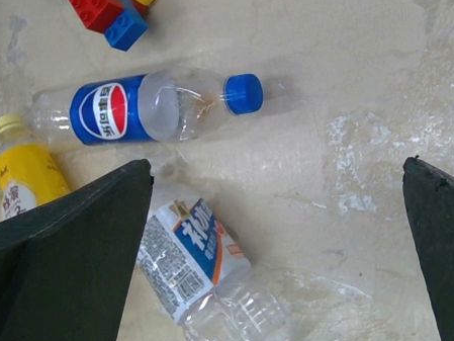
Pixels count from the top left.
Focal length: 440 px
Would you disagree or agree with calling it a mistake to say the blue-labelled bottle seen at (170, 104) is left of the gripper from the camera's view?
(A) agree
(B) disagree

B

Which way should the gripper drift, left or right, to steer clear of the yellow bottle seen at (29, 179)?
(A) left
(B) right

B

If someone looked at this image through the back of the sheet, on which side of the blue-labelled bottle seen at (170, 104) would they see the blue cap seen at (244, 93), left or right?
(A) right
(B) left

B

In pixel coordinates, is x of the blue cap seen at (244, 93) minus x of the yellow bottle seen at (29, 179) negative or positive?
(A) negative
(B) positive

B

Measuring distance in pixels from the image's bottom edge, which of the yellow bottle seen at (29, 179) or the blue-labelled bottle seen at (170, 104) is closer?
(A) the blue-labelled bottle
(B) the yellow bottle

B

